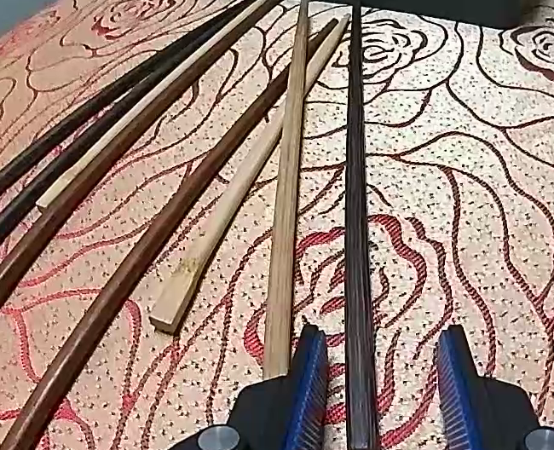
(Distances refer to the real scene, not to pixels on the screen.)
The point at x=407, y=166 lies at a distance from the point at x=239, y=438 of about 123 millimeters.
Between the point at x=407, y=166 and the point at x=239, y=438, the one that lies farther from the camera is the point at x=407, y=166.
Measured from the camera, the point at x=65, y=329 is 149 millimeters away.
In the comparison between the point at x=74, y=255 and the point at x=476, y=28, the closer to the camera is the point at x=74, y=255.
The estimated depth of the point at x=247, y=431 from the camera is 84 millimeters.
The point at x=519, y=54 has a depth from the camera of 222 millimeters.
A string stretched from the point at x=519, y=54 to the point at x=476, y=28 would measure 34 millimeters.
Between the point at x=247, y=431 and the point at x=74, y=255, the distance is 110 millimeters.
